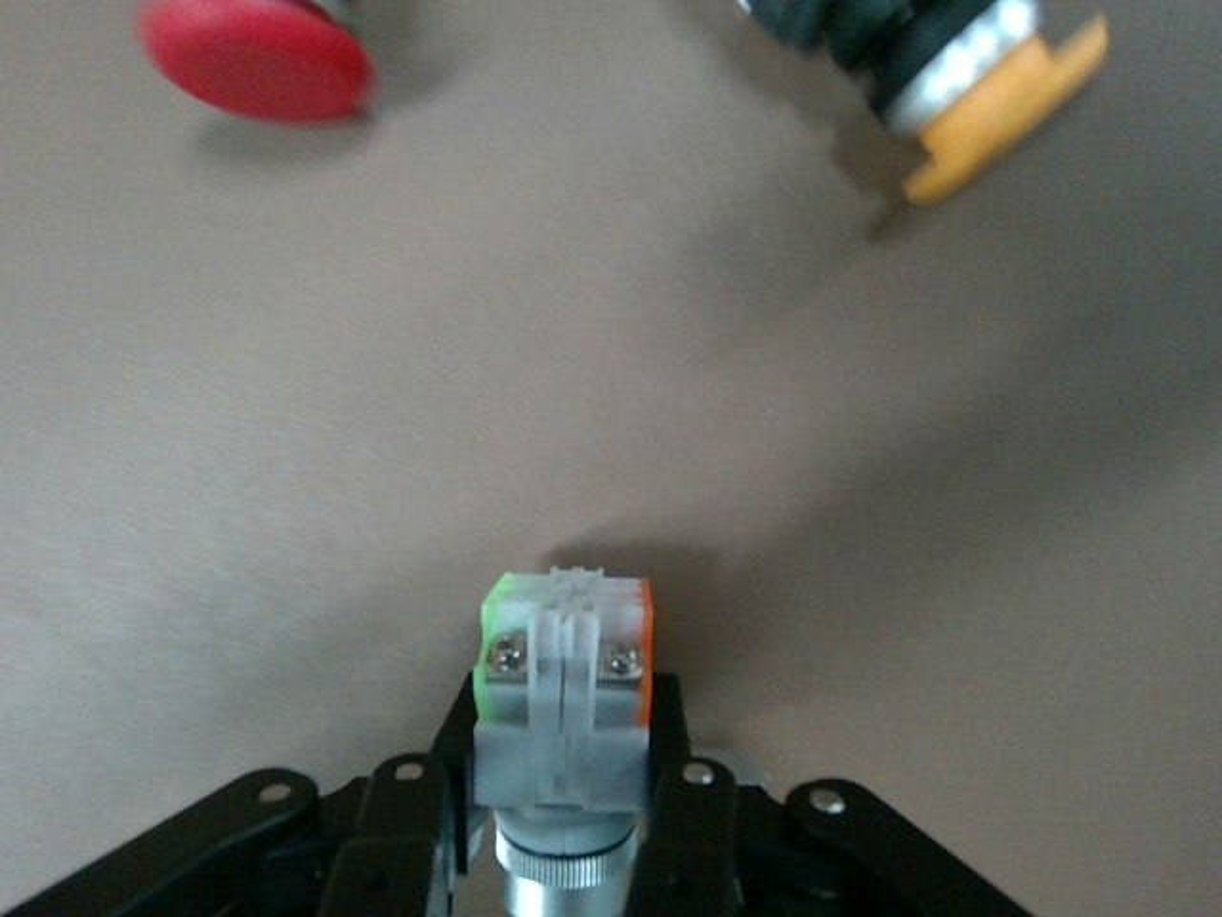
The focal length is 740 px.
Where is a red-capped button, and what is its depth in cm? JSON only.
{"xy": [260, 58], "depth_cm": 13.0}
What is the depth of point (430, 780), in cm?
11.7
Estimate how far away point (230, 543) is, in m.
0.163
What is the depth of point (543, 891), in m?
0.135
